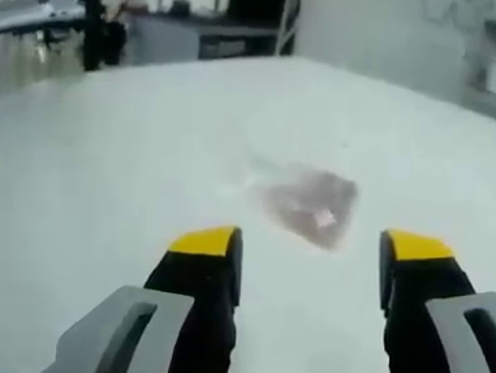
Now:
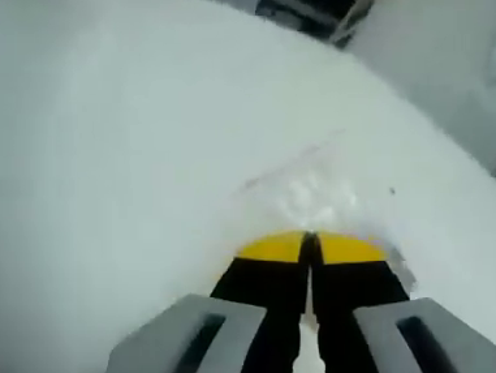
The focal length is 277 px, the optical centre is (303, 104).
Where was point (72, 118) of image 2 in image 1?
[125, 179]
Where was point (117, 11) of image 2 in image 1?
[106, 105]
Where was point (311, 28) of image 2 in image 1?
[255, 46]
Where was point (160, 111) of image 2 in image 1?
[174, 155]
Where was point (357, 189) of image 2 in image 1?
[321, 153]
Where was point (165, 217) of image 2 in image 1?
[206, 205]
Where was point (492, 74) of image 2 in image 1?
[432, 14]
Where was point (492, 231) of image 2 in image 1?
[459, 145]
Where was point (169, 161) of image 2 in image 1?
[194, 178]
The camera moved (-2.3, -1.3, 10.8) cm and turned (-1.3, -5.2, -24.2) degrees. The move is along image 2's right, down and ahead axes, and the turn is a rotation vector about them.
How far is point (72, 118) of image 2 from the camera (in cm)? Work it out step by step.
Same point in image 1: (125, 179)
Lens distortion: too large to triangulate
Depth ~ 12.4 cm
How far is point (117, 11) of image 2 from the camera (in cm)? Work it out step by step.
Same point in image 1: (106, 105)
Lens distortion: too large to triangulate
Depth ~ 26.3 cm
